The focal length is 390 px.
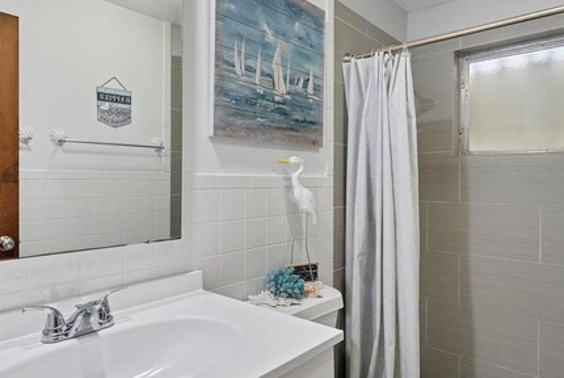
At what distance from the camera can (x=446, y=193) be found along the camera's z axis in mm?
2145

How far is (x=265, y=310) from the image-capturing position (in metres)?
1.10

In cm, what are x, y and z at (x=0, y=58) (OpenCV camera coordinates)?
(-64, -30, 94)

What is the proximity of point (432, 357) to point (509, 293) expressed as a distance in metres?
0.59

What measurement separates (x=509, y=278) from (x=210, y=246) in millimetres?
1551

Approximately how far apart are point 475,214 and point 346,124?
0.85m

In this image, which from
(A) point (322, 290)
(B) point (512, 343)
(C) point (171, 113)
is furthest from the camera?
(B) point (512, 343)

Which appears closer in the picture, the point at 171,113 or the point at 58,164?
the point at 58,164

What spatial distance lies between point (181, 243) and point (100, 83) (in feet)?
1.71

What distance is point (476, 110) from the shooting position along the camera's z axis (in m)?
2.16

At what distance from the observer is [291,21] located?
5.37ft

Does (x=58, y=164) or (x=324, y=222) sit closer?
(x=58, y=164)

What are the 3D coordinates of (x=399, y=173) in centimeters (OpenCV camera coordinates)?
(52, -7, 171)

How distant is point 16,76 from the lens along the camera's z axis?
0.97m

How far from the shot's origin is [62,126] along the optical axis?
3.43 feet

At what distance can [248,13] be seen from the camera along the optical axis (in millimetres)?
1464

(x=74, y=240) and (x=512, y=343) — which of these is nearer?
(x=74, y=240)

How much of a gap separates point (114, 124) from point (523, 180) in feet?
6.07

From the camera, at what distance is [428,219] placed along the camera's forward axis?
221 cm

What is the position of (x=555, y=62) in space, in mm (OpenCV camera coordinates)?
(1394, -644, 1914)

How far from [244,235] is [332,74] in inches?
35.7

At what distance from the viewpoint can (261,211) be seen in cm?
153

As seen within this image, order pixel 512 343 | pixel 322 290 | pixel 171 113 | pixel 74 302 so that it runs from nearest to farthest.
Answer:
pixel 74 302 < pixel 171 113 < pixel 322 290 < pixel 512 343
